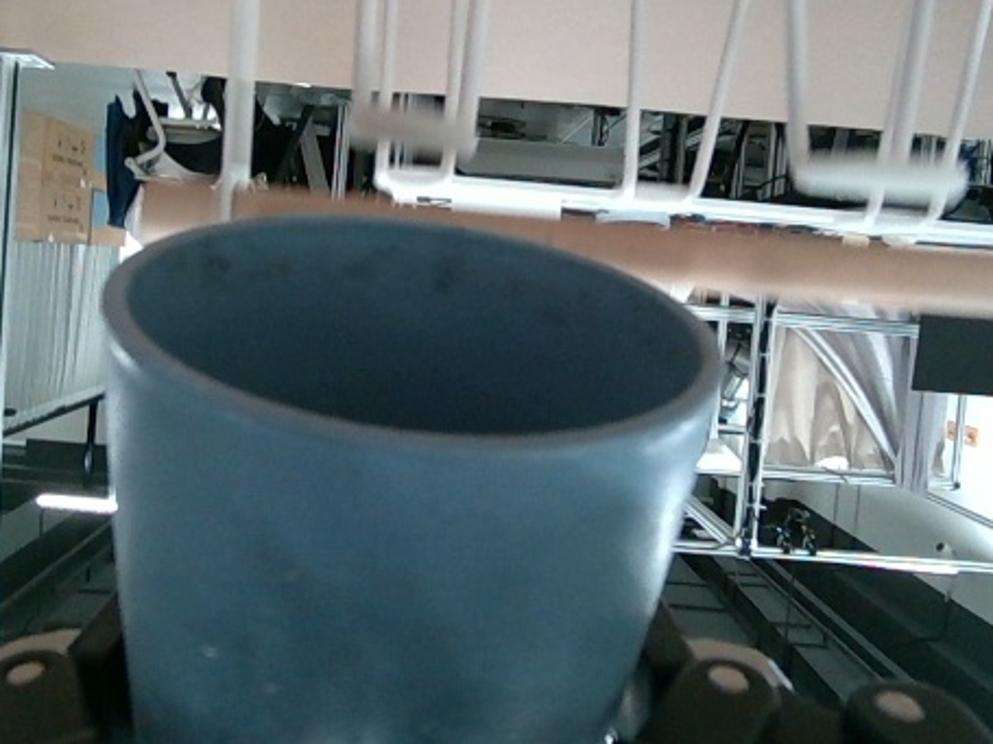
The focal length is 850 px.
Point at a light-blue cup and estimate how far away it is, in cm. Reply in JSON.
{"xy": [407, 446], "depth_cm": 7.7}
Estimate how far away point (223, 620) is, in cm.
8.8
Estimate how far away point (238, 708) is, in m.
0.09
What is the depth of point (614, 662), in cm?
10.0
